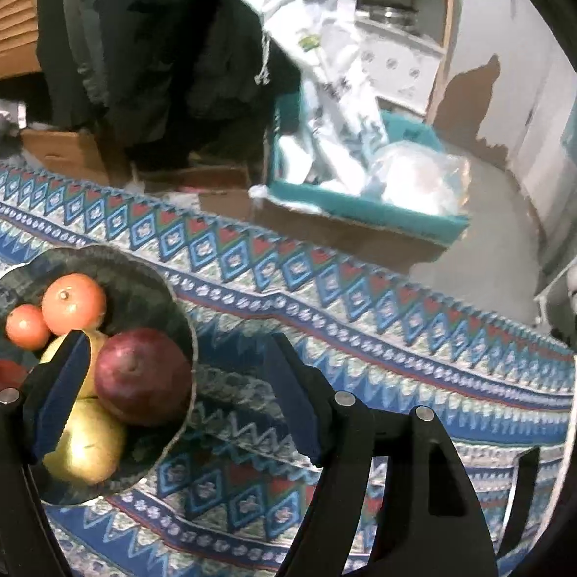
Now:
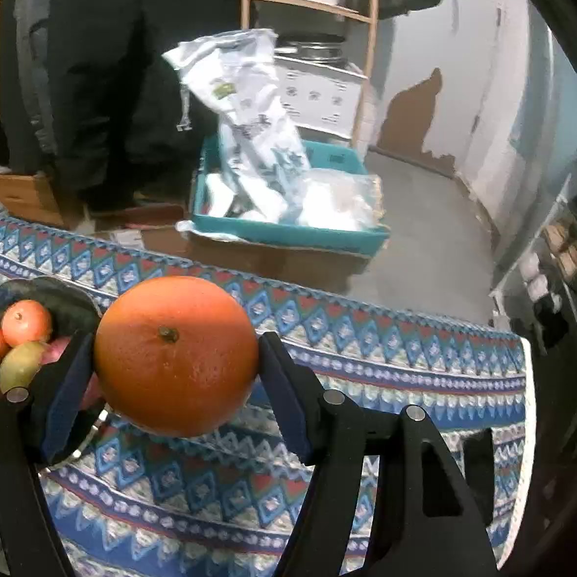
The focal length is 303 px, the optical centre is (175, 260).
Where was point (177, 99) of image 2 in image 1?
[255, 47]
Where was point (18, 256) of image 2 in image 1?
[62, 218]
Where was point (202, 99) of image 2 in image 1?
[285, 50]
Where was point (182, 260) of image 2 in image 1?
[269, 233]
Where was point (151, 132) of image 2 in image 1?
[219, 84]
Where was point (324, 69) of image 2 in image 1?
[403, 38]
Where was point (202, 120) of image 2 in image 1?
[278, 75]
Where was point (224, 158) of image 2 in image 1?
[303, 120]
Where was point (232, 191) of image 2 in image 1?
[310, 157]
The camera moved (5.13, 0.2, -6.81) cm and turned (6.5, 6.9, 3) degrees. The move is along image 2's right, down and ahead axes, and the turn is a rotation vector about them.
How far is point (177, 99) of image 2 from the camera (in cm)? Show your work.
Same point in image 1: (255, 47)
Lens distortion: too large to triangulate
Estimated depth ≈ 49.8 cm
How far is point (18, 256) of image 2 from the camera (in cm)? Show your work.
Same point in image 1: (62, 218)
Lens distortion: too large to triangulate
Estimated depth ≈ 42.2 cm
